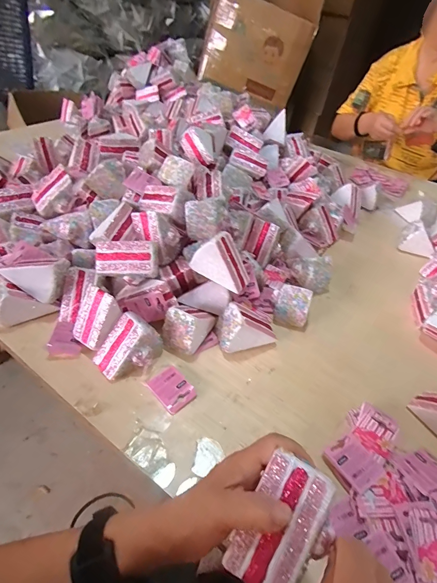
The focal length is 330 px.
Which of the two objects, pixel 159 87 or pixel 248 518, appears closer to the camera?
pixel 248 518

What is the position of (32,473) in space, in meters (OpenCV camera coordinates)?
(-0.539, 0.527, 0.951)

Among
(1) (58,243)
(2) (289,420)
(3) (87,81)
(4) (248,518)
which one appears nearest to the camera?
(4) (248,518)

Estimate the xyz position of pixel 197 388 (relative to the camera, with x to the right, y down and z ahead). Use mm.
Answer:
(-29, 135, 456)

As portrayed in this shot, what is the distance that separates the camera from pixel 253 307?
57.7 centimetres

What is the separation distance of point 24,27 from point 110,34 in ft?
1.863

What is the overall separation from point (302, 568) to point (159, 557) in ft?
0.337

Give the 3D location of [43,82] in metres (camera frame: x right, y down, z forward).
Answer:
(-1.023, -1.216, 1.916)

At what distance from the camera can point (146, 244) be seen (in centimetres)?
47.8

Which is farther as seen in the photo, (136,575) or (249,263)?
(249,263)

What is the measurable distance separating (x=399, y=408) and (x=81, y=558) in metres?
0.419

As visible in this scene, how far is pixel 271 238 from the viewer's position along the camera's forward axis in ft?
2.061

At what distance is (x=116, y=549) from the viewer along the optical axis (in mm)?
248

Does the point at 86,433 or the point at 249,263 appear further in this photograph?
the point at 86,433

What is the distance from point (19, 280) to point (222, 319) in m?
0.301

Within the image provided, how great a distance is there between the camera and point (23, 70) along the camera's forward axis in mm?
1858

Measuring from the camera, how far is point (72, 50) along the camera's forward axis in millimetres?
2119

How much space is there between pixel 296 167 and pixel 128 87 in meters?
0.688

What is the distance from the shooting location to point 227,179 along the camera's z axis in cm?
70.8

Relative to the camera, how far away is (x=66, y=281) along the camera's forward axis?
502 millimetres

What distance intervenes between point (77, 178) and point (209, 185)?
25.9cm

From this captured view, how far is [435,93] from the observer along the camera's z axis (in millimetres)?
1089

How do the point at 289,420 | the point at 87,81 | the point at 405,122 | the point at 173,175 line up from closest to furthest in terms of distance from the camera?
the point at 289,420, the point at 173,175, the point at 405,122, the point at 87,81
